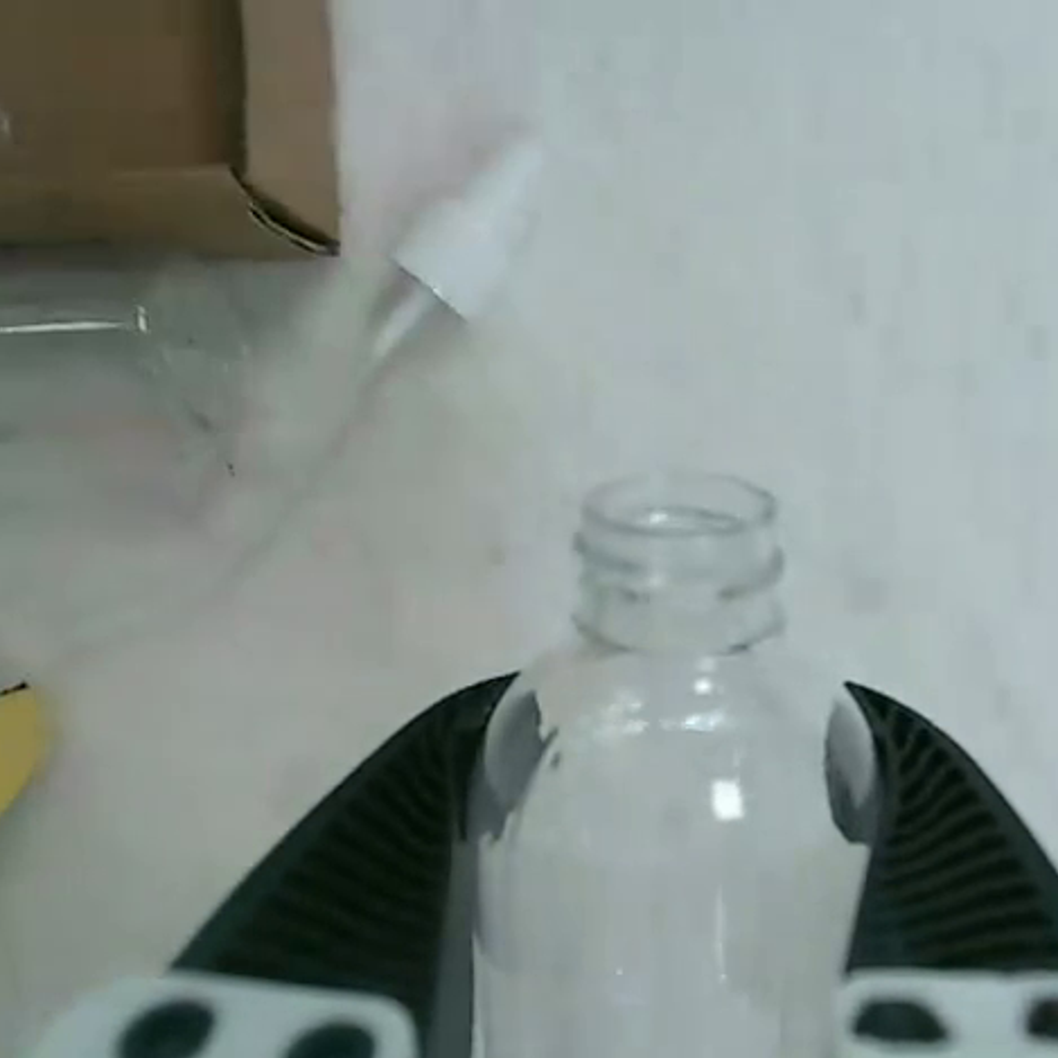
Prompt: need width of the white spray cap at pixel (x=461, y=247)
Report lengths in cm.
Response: 1.7

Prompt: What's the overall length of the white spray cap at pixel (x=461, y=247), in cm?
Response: 4.0

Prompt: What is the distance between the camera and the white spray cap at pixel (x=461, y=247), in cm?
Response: 21.5

